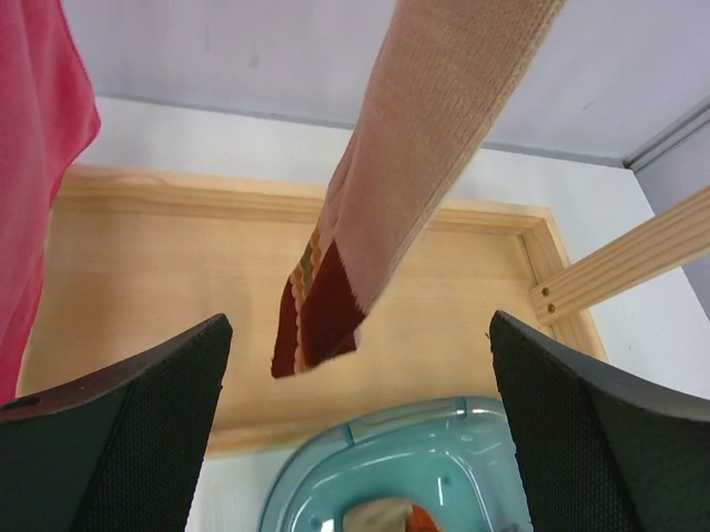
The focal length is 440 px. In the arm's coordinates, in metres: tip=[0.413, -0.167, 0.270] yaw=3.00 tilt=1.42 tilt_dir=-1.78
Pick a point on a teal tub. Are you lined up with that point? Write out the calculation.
Teal tub: pixel (444, 416)
Going straight down, the gripper lands at: (257, 427)
Offset right in the image ≈ 0.141 m
Offset up in the image ≈ 0.011 m
Image right, in the arm's axes = (cos(yaw), sin(yaw)) = (cos(3.00), sin(3.00)) = (-0.990, 0.141)
Image up, in the arm's axes = (-sin(yaw), cos(yaw)) = (-0.141, -0.990)
Move = offset right × image right + offset up × image up = 0.141 × (-0.990, 0.141) + 0.011 × (-0.141, -0.990) = (-0.141, 0.009) m
Target = tip + move = (0.413, -0.167) + (-0.141, 0.009) = (0.272, -0.158) m
Distance to move = √((-0.141)² + 0.009²) = 0.141 m
Lined up (within 0.02 m)? 0.141 ≥ 0.02, so no
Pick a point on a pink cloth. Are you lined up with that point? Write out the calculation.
Pink cloth: pixel (34, 166)
Going straight down, the gripper lands at: (257, 427)
Offset right in the image ≈ -0.156 m
Offset up in the image ≈ 0.115 m
Image right, in the arm's axes = (cos(yaw), sin(yaw)) = (cos(3.00), sin(3.00)) = (-0.990, 0.141)
Image up, in the arm's axes = (-sin(yaw), cos(yaw)) = (-0.141, -0.990)
Move = offset right × image right + offset up × image up = -0.156 × (-0.990, 0.141) + 0.115 × (-0.141, -0.990) = (0.138, -0.136) m
Target = tip + move = (0.413, -0.167) + (0.138, -0.136) = (0.551, -0.303) m
Distance to move = √(0.138² + (-0.136)²) = 0.194 m
Lined up (within 0.02 m)? 0.194 ≥ 0.02, so no
